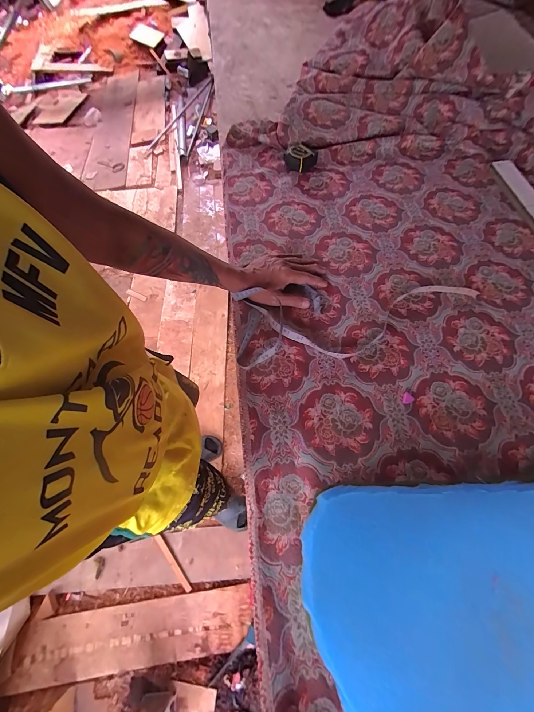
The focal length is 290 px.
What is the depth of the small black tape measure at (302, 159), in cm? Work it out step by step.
Edge pixels: (283, 157), (317, 157)
True span ≈ 8.5 cm
Span in pixels = 317 − 283 = 34 px
Depth = focal length × true span ÷ span in pixels = 290 × 8.5 ÷ 34 = 72.5 cm
